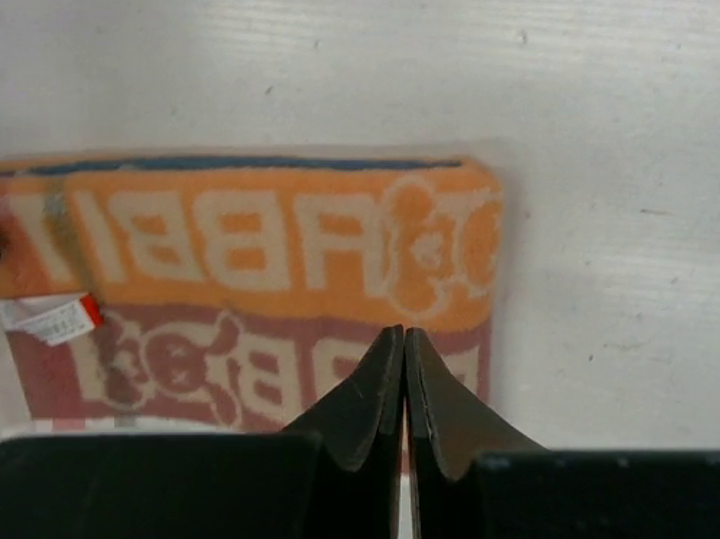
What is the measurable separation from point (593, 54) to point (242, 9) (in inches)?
5.23

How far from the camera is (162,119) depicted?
0.803 feet

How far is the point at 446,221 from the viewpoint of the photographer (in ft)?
0.702

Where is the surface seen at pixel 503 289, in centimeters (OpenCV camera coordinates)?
(6.0, 0.8, 23.1)

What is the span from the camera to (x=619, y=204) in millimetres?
209

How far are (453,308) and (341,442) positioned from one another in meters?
0.156

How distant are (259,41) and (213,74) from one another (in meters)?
0.024

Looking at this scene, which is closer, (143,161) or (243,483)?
(243,483)

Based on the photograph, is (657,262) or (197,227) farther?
(197,227)

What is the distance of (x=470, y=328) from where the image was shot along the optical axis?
0.232 metres

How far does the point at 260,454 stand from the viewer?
0.034m

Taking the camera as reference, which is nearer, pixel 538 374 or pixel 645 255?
pixel 645 255

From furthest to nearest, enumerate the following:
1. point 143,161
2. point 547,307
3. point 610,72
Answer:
point 143,161
point 547,307
point 610,72

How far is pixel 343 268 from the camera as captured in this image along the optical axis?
23.1cm

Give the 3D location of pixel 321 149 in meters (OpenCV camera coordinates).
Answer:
(-0.015, -0.048, 0.232)

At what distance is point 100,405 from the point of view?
287mm

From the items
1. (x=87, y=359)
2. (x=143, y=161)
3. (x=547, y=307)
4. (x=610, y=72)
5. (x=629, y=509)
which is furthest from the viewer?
(x=87, y=359)

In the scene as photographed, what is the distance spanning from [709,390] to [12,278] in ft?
1.014

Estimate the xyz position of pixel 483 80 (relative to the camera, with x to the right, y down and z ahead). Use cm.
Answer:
(4.6, -7.0, 20.8)

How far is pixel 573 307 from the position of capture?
0.226 m

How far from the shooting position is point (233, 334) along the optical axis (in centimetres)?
25.5

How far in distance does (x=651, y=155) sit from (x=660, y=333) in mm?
72

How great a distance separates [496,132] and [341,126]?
6.1 cm
